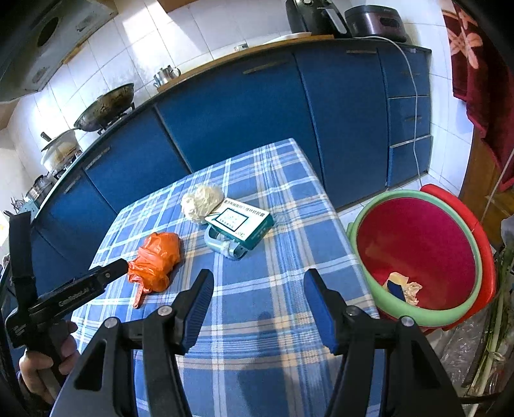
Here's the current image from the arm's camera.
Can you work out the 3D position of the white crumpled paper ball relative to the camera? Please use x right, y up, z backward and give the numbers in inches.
-3.1, 1.3, -10.7
